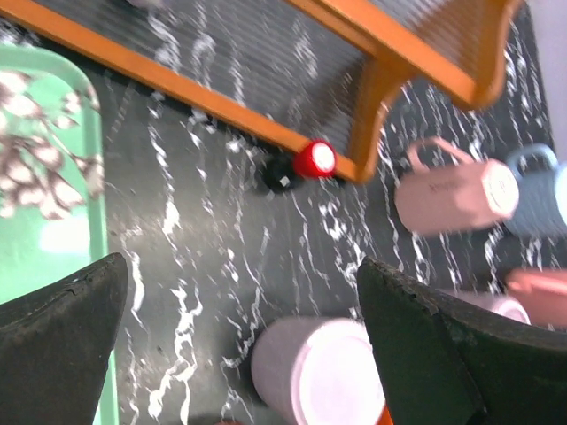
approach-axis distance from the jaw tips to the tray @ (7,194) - 118mm
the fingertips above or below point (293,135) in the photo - below
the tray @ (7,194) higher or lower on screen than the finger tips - higher
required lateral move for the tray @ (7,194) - left
